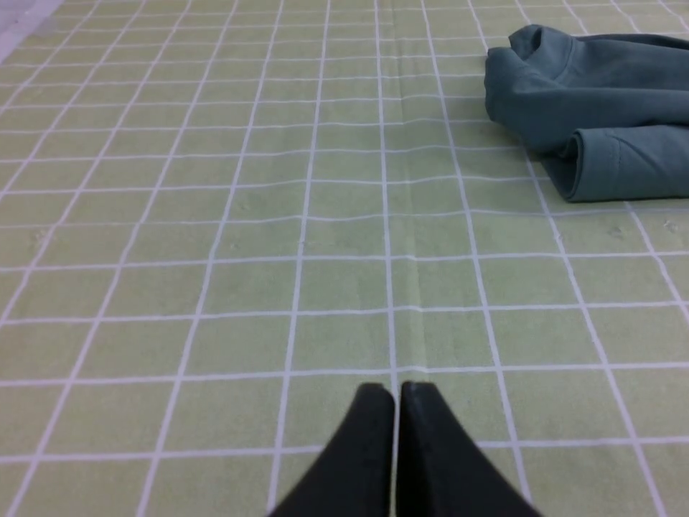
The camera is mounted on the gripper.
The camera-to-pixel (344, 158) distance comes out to 43.7cm.
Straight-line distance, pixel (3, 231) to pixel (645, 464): 35.9cm.
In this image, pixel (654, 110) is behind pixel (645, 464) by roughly 13.1cm.
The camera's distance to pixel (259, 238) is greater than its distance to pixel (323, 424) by 10.2cm.
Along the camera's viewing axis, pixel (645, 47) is 44.6cm out.
